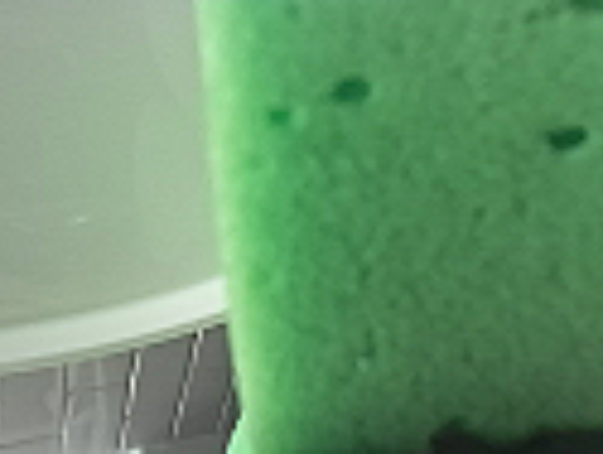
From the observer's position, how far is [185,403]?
0.715 meters

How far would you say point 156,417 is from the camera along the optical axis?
2.296 feet

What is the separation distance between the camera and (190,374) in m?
0.698

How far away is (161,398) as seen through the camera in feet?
2.263

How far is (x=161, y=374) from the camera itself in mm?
675
